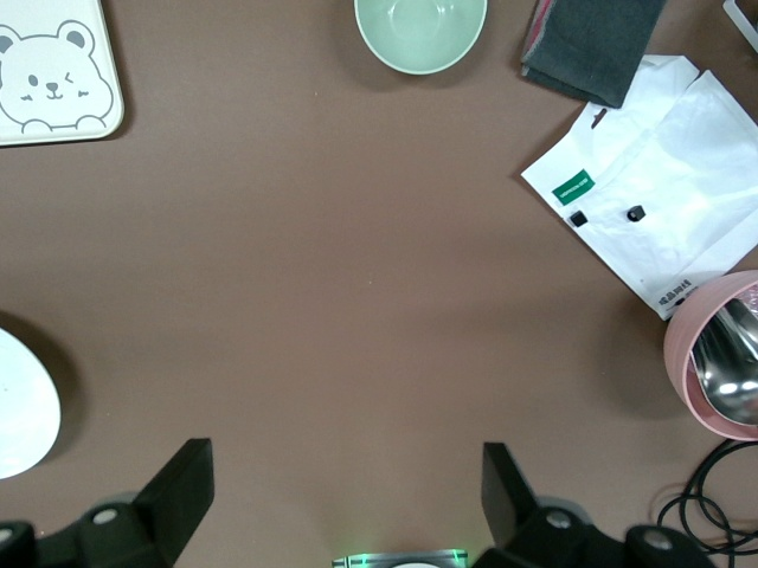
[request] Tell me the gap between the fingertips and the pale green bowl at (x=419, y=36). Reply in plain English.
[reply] The separation between the fingertips and the pale green bowl at (x=419, y=36) measures 16.9 in.
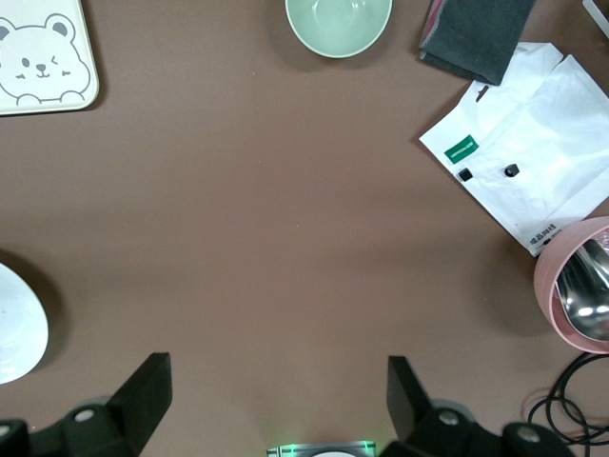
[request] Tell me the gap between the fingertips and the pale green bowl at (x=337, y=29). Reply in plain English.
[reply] The separation between the fingertips and the pale green bowl at (x=337, y=29) measures 16.9 in.
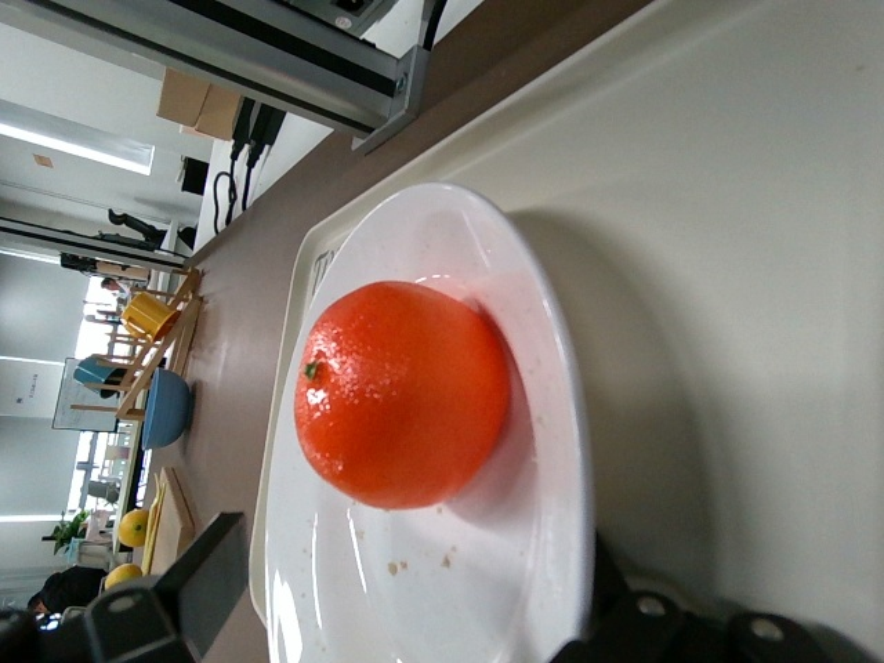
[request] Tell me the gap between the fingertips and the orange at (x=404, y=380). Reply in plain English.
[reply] The separation between the fingertips and the orange at (x=404, y=380) measures 1.9 in.
